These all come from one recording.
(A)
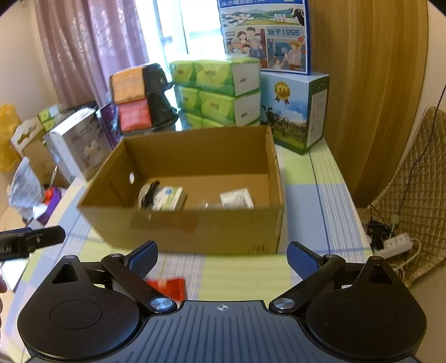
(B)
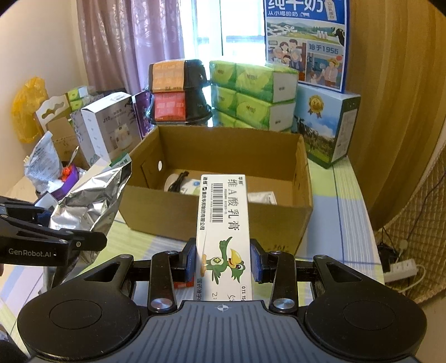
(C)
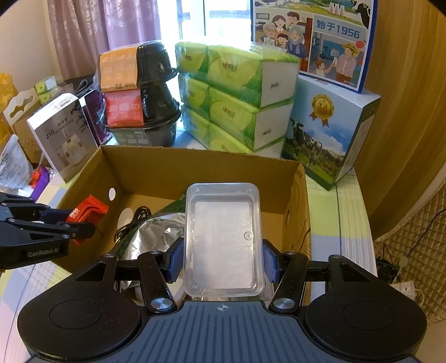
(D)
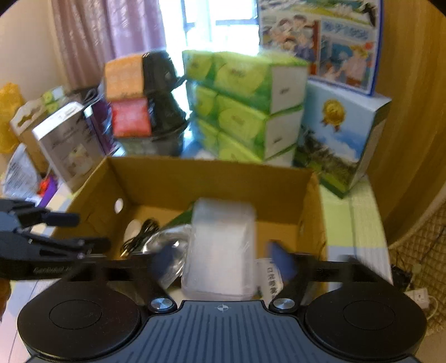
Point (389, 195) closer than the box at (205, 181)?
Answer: nope
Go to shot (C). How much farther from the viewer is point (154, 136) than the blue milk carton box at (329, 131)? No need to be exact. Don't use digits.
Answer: twelve centimetres
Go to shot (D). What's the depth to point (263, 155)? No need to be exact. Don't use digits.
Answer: thirty-four centimetres
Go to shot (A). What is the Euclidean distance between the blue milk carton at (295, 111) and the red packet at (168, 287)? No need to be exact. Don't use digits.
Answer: forty-six centimetres
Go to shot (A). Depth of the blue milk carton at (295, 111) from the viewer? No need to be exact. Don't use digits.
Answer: forty-six centimetres
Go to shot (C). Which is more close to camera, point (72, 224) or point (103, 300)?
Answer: point (103, 300)
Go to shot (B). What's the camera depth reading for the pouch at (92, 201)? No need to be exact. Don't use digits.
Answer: eighteen centimetres
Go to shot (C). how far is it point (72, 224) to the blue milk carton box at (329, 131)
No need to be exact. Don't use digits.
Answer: forty-one centimetres
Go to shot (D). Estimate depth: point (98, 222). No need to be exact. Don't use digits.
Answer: thirty-one centimetres
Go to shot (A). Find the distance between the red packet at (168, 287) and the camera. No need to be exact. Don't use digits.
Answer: thirty centimetres
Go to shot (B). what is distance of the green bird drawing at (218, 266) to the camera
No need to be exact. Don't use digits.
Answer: twelve centimetres
